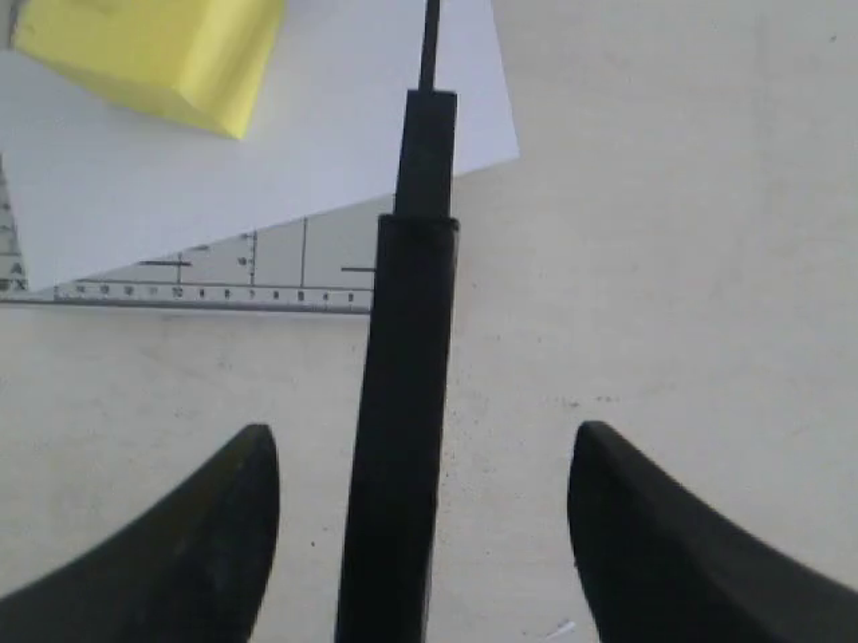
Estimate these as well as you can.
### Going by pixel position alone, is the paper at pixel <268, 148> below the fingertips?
Nope.

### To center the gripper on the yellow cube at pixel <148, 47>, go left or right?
The answer is left.

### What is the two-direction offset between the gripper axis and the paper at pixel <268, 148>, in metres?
The gripper should go 0.062 metres left and 0.033 metres up.

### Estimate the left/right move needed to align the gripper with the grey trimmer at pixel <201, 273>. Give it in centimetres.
8.9 centimetres left, approximately.

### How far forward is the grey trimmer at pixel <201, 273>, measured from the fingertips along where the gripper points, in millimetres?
About 155 millimetres, forward only.

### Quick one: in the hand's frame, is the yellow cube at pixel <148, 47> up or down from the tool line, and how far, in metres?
You'd move 0.071 metres up.

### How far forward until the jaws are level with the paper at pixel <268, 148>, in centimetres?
That'd be 17.5 centimetres.

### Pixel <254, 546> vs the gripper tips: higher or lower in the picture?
Pixel <254, 546> is lower in the picture.

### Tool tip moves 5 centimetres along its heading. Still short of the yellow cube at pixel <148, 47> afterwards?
Yep.

